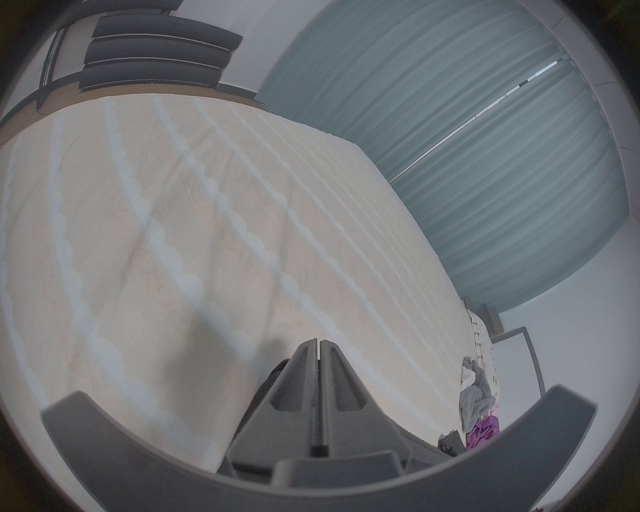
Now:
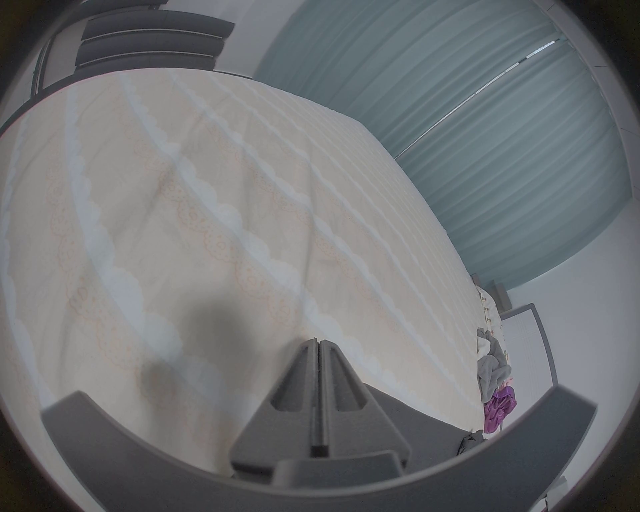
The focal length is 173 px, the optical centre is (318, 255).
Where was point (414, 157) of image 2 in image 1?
[410, 181]
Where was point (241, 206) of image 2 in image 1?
[205, 273]
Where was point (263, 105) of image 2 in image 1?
[249, 139]
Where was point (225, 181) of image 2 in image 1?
[192, 245]
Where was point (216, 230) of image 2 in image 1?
[180, 302]
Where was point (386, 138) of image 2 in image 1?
[382, 161]
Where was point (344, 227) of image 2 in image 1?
[315, 281]
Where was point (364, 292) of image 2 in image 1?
hidden
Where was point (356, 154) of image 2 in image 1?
[345, 186]
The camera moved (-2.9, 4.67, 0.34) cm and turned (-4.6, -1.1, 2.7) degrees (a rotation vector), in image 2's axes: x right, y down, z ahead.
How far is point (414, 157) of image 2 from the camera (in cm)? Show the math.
Same point in image 1: (410, 181)
Lens distortion: too large to triangulate
Depth ≈ 111.1 cm
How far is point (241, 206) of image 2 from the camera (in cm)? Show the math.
Same point in image 1: (205, 273)
Lens distortion: too large to triangulate
Depth ≈ 12.3 cm
